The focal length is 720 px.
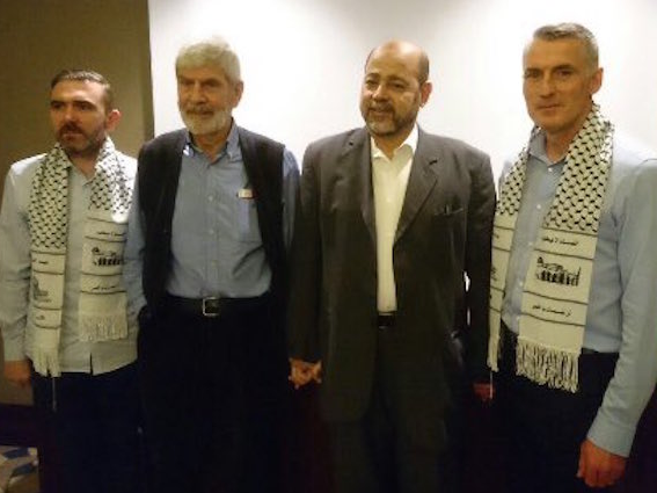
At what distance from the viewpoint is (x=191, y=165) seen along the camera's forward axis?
2186 millimetres

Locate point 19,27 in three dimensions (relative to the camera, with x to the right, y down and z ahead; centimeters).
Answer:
(-138, -98, 324)

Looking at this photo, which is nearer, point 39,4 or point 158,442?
point 158,442

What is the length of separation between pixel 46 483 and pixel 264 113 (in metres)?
1.58

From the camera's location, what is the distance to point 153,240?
85.2 inches

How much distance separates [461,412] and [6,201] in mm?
1554

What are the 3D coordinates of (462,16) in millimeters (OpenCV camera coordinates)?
(478, -816, 2561)

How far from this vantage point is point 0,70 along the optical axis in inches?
130

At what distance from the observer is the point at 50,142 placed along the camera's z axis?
3.30 m

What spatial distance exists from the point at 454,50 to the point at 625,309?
128cm

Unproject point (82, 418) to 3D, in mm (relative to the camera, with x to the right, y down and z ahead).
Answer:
(-776, 542, 2293)

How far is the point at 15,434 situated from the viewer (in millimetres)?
3469

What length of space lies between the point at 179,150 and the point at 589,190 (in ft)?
3.89

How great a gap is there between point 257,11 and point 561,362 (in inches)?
68.2

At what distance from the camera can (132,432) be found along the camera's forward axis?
2.34 metres

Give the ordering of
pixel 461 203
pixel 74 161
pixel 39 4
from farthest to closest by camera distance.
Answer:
pixel 39 4 → pixel 74 161 → pixel 461 203

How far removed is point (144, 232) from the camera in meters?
2.25

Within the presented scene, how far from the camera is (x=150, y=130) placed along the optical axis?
293 centimetres

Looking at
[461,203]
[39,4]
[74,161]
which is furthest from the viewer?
[39,4]

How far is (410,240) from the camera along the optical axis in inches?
74.2

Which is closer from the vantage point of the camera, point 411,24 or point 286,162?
point 286,162

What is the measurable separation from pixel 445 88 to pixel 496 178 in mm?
378
